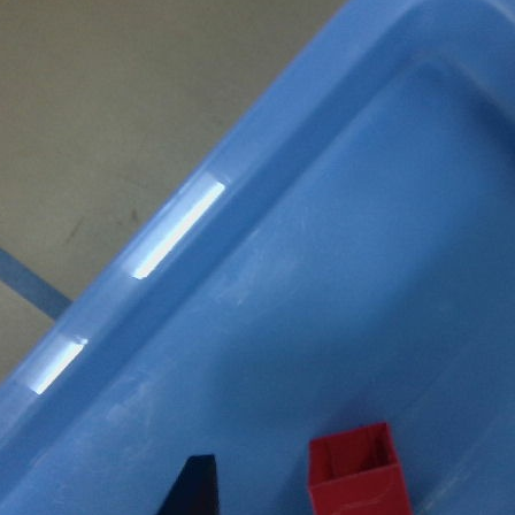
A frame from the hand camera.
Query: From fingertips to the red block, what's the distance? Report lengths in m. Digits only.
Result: 0.013
